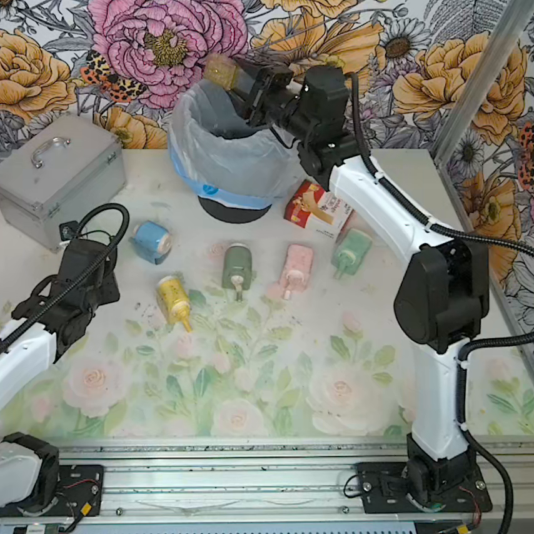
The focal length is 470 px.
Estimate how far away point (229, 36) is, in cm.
102.6
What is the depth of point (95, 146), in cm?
104.3
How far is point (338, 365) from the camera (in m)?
0.894
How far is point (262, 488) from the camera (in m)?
0.772
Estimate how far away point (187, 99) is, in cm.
95.9
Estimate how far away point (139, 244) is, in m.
0.995
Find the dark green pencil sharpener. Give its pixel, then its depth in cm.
(238, 274), 92.8 cm
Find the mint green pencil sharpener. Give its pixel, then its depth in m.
(349, 254), 0.961 m
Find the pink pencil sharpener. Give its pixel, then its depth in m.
(294, 276), 0.938 m
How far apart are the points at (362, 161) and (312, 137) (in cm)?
9.1
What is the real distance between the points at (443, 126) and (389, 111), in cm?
16.2
